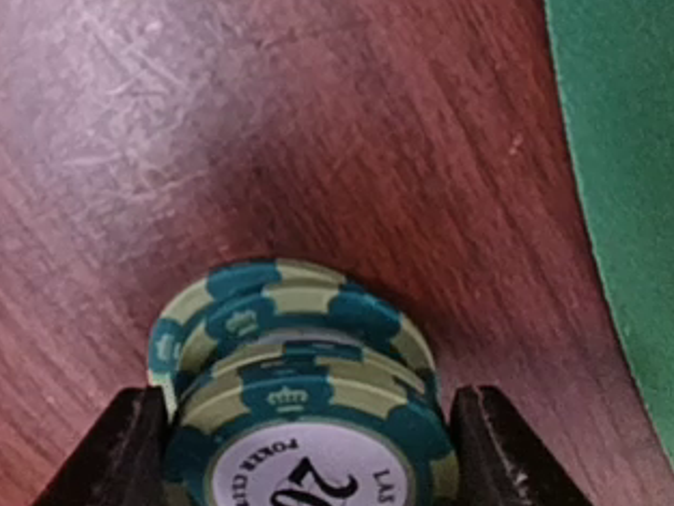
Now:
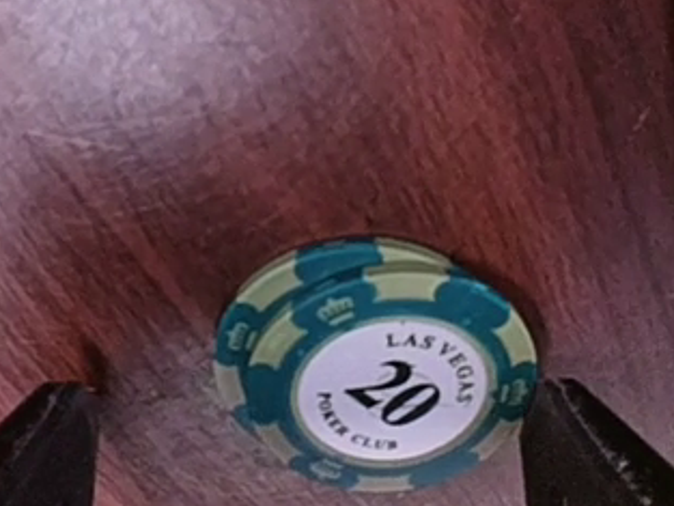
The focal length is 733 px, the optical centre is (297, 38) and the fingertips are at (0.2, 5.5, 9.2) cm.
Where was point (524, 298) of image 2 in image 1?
[421, 311]
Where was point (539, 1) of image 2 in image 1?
[403, 43]
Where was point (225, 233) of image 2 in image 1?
[148, 257]
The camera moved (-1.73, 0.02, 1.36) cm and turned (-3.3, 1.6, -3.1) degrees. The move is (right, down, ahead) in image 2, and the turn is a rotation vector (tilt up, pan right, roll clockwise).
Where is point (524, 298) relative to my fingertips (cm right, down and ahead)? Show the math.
Same point in image 1: (421, 311)
Lens distortion: noticeable, but triangulation still works here
Without the rotation = (421, 311) rotated by (3.3, -1.6, 3.1) degrees = (384, 268)
Shift in x = 384 - 524 = -140 px
Pixels from centre = 384 - 297 = 87 px
Depth = (focal length × move right - pixels from centre × move ahead) / shift = (733 × (-1.73) - 87 × 1.36) / (-140) = (-1268.09 - 118.32) / (-140) = -1386.41 / (-140) = 9.9 cm
Right of the camera ≈ 3.3 cm
Down from the camera ≈ 3.8 cm
Offset = (right, down, depth) - fingertips = (3.3, 3.8, 9.9) - (0.2, 5.5, 9.2) = (3.1, -1.7, 0.7) cm
If I closed now, would that point be between the fingertips? maybe
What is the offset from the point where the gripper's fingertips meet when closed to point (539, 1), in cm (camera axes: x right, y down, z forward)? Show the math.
Same point in image 1: (403, 43)
Lens distortion: small
Without the rotation = (403, 43) rotated by (3.3, -1.6, 3.1) degrees = (383, 6)
Shift in x = 383 - 539 = -156 px
Pixels from centre = 383 - 297 = 86 px
Depth = (focal length × move right - pixels from centre × move ahead) / shift = (733 × (-1.73) - 86 × 1.36) / (-156) = (-1268.09 - 116.96) / (-156) = -1385.05 / (-156) = 8.9 cm
Right of the camera ≈ 3.1 cm
Down from the camera ≈ -0.5 cm
Offset = (right, down, depth) - fingertips = (3.1, -0.5, 8.9) - (0.2, 5.5, 9.2) = (2.9, -6.0, -0.3) cm
If I closed now, would that point be between the fingertips? no
